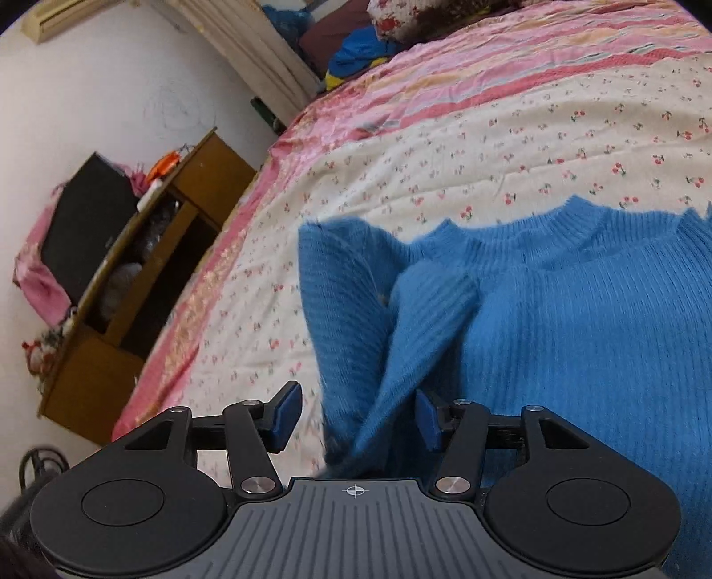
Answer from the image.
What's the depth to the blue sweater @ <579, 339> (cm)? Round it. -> About 15 cm
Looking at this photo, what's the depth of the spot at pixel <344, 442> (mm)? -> About 139 mm
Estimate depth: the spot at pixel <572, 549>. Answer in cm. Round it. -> About 3 cm
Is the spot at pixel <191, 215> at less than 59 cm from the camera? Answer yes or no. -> No
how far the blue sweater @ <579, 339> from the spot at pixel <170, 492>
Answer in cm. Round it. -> About 19 cm
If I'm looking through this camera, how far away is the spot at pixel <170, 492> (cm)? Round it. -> About 5 cm
